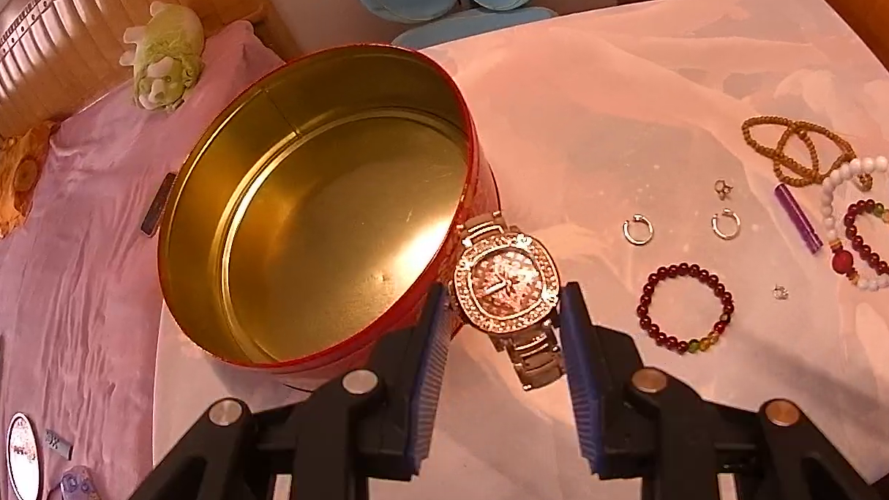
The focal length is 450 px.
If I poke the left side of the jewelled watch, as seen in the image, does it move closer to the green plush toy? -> no
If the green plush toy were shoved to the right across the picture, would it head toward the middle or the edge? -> the middle
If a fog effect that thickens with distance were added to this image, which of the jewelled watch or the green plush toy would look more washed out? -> the green plush toy
